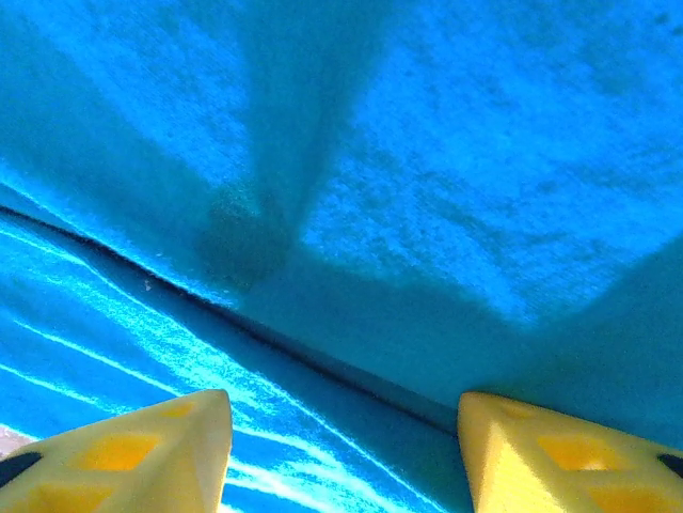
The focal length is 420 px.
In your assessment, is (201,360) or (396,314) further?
(201,360)

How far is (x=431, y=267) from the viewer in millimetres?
70

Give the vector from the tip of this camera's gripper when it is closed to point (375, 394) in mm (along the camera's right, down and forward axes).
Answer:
(6, -2, 5)

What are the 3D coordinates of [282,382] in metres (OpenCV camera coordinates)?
(-0.015, 0.030, 0.097)

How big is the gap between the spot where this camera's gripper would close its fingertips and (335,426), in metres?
0.005

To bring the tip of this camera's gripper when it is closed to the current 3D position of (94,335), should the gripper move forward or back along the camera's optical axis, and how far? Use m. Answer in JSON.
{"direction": "forward", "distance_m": 0.022}

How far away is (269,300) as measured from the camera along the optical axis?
0.296ft

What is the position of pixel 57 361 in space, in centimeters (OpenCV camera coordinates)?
(-9.7, 3.6, 13.8)

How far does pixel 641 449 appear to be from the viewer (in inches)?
2.57

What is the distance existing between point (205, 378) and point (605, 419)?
3.49 inches

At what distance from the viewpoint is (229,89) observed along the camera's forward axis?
0.215ft

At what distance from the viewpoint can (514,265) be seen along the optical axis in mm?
67

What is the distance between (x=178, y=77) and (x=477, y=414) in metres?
0.081

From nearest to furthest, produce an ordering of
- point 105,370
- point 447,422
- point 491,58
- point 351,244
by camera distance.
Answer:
point 491,58 → point 351,244 → point 447,422 → point 105,370

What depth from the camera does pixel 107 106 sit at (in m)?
0.076

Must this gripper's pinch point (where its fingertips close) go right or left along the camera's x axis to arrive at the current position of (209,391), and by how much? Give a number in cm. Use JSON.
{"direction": "left", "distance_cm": 2.9}

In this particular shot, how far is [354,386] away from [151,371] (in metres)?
0.057

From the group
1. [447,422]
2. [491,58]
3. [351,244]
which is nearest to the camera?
[491,58]

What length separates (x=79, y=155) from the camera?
8.6 cm

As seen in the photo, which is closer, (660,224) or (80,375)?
(660,224)

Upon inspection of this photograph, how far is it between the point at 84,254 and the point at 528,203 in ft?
0.330

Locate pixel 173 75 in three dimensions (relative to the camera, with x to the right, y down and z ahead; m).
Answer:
(-0.028, -0.028, 0.066)

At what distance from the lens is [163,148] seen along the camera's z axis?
77mm

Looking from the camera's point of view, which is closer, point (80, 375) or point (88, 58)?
point (88, 58)

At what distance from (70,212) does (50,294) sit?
0.038 m

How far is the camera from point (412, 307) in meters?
0.078
